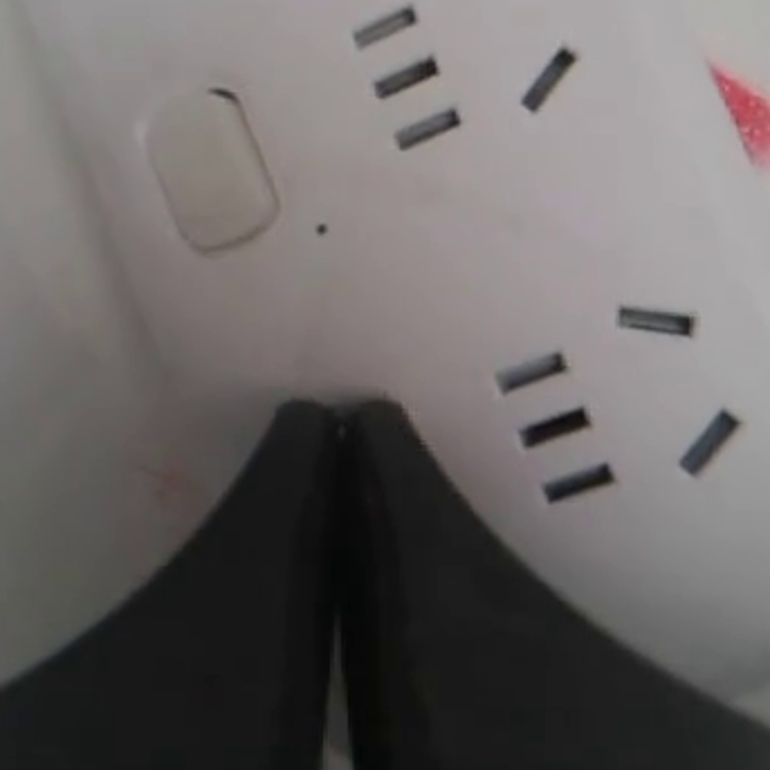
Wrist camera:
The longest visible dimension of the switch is 2.0 cm.
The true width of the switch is 1.4 cm.
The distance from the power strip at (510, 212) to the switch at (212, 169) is 3.7 cm.
